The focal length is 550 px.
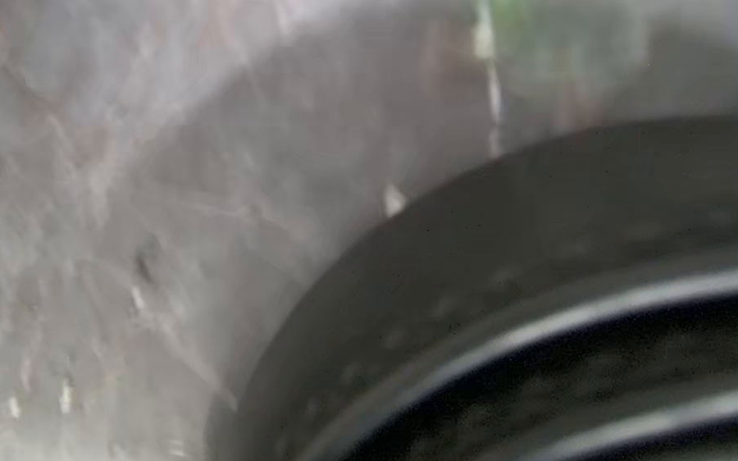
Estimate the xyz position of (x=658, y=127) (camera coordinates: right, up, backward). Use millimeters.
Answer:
(30, 11, -67)

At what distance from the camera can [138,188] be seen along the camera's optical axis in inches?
2.76

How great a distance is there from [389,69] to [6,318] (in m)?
0.069

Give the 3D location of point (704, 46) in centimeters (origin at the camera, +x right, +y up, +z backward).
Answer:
(3.3, 1.8, -6.4)

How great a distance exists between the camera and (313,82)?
65 millimetres

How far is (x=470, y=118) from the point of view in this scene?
0.219 feet

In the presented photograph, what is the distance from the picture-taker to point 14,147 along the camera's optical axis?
6.8 cm

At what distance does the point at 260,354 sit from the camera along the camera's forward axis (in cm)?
8.0

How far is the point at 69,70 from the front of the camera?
64mm

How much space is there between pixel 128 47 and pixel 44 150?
19 millimetres

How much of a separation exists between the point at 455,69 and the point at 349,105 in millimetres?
12

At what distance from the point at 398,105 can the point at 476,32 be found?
0.036 feet

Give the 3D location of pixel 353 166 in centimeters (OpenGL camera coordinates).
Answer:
(-0.3, 0.8, -6.9)

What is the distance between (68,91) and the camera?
0.065 m

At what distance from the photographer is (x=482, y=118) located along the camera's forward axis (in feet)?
0.219

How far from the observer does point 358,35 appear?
0.063 meters
